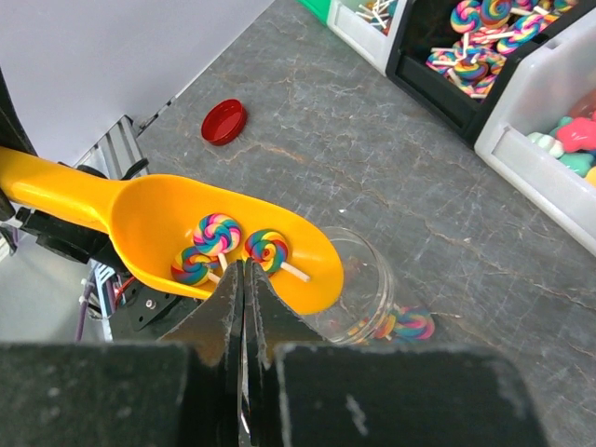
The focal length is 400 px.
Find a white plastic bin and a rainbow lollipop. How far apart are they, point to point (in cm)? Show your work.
White plastic bin: pixel (578, 60), depth ≈ 24.1 cm
Rainbow lollipop: pixel (217, 232), depth ≈ 22.0 cm
Offset across the image ≈ 23.9 cm
Depth offset = 24.1 − 22.0 = 2.1 cm
Straight-line distance = √(offset across the image² + depth offset²) = √(23.9² + 2.1²) = 24.0 cm
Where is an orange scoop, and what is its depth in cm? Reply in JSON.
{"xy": [148, 209], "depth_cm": 21.1}
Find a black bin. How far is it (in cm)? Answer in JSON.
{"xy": [425, 32], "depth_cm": 33.6}
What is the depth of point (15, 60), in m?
0.583
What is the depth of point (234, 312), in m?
0.095
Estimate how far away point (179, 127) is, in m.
0.582
